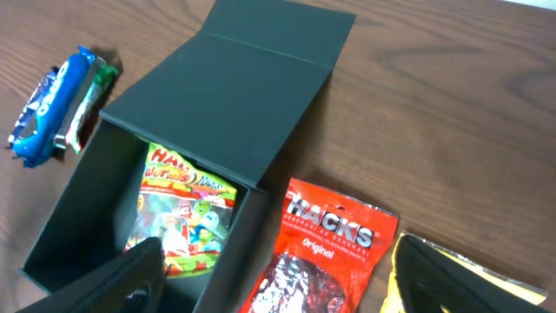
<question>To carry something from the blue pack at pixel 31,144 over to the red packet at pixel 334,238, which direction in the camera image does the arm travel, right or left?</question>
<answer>right</answer>
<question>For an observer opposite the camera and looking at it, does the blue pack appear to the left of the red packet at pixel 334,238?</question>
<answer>no</answer>
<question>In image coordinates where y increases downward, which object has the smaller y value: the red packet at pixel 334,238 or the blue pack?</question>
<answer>the blue pack</answer>
